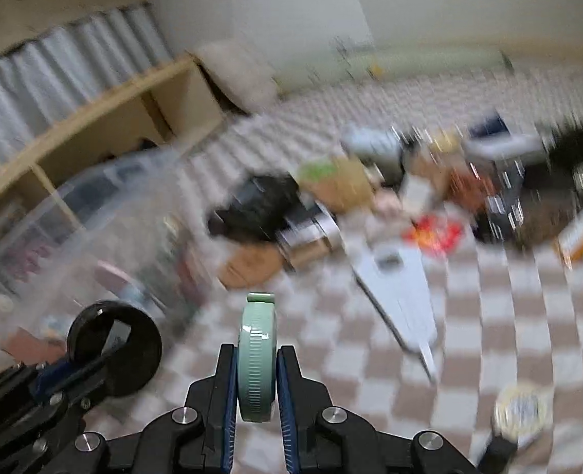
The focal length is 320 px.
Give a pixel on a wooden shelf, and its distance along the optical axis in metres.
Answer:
(90, 137), 0.874 metres

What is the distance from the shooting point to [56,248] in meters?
0.412

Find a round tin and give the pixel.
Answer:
[522,409]

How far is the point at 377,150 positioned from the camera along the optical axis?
547 millimetres

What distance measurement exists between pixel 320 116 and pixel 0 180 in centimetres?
85.0

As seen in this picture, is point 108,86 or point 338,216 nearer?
point 338,216

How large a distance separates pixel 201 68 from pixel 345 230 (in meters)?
0.899

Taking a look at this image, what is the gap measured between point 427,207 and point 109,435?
0.510 metres

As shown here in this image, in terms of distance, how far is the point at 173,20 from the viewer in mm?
1168

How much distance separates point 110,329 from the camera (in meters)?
0.127

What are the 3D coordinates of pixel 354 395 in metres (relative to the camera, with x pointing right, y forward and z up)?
(0.062, 0.264, -0.144)

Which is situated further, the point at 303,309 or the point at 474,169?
the point at 474,169

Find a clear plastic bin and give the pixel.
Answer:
(64,250)

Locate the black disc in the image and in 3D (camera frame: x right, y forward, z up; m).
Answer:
[115,348], at (-0.080, 0.123, -0.050)

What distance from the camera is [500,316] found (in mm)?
271

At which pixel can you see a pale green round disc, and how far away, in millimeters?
[257,363], 100 millimeters

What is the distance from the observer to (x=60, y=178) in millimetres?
777

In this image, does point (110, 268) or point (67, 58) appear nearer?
point (110, 268)

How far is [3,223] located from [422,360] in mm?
791

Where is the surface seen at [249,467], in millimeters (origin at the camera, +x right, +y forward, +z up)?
(-33, 226, -203)

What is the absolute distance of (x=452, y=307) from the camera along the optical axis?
0.305 m

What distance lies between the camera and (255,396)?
0.097m
